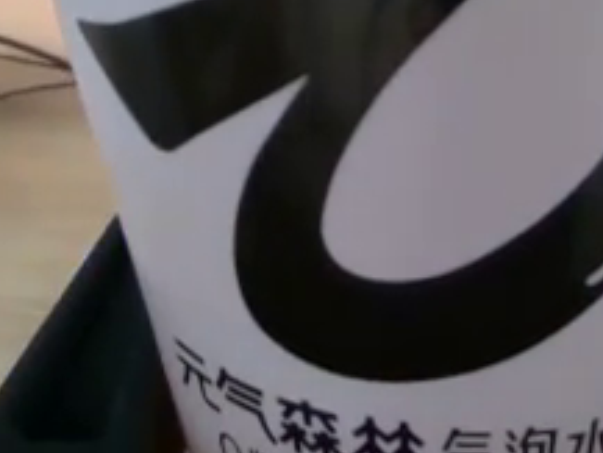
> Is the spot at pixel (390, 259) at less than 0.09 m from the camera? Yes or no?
yes
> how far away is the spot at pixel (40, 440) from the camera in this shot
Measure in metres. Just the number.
0.084
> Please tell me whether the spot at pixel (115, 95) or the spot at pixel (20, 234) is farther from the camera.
spot at pixel (20, 234)
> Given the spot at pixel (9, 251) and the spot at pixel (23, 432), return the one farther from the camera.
spot at pixel (9, 251)
